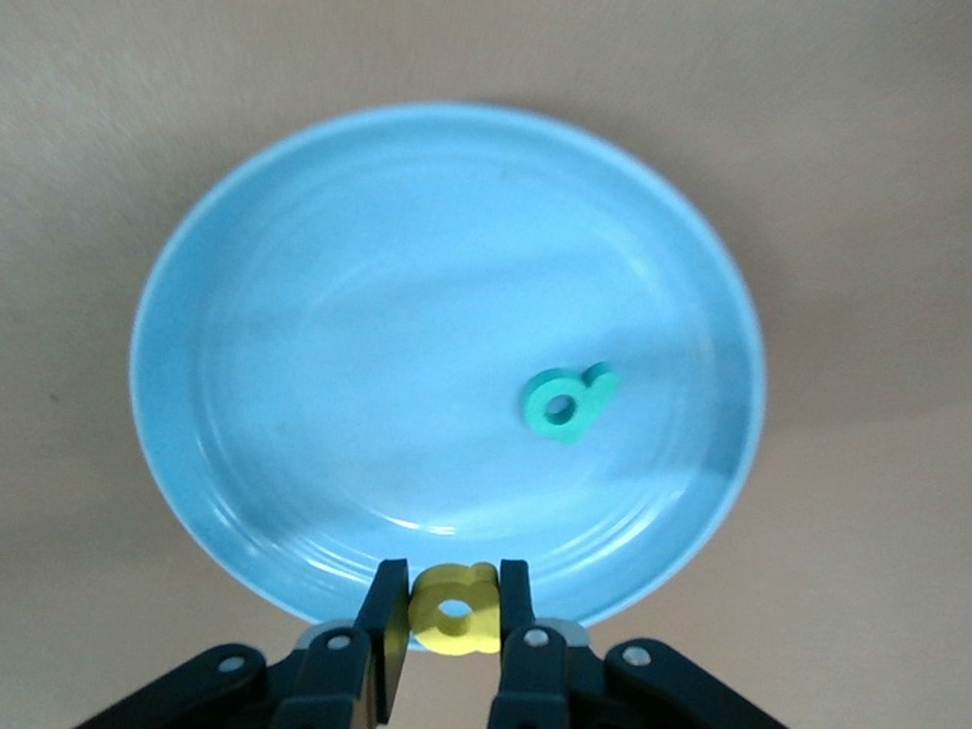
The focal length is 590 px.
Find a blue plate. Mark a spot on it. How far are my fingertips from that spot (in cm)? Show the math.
Where the fingertips would meet: at (453, 593), depth ~ 16.4 cm
Blue plate: at (353, 312), depth ~ 18.9 cm
Ahead = object depth - fingertip depth = 18.9 - 16.4 = 2.5 cm
Right of the fingertips ~ -3.4 cm
Down from the fingertips ~ -8.1 cm
Total distance = sqrt(ahead**2 + right**2 + down**2) = sqrt(2.5**2 + (-3.4)**2 + (-8.1)**2) = 9.1 cm
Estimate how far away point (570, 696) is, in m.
0.10
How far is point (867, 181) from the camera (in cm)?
17.7
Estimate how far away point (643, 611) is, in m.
0.26
